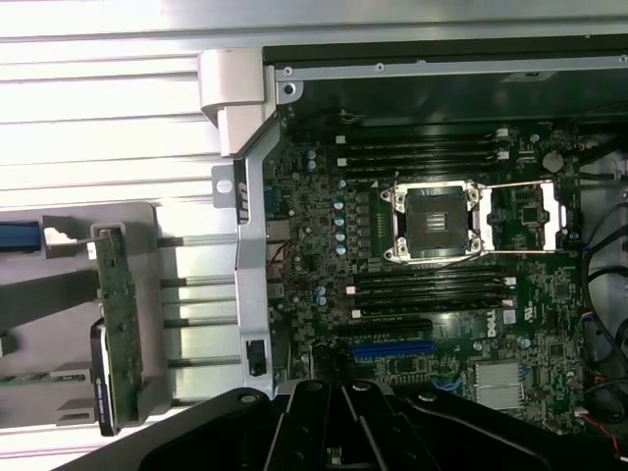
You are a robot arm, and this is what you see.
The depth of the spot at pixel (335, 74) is 0.209m.
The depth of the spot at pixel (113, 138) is 0.369m.
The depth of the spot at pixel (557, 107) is 0.321m.
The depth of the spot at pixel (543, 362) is 0.371m.
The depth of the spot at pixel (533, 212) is 0.365m.
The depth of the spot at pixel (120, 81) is 0.368m.
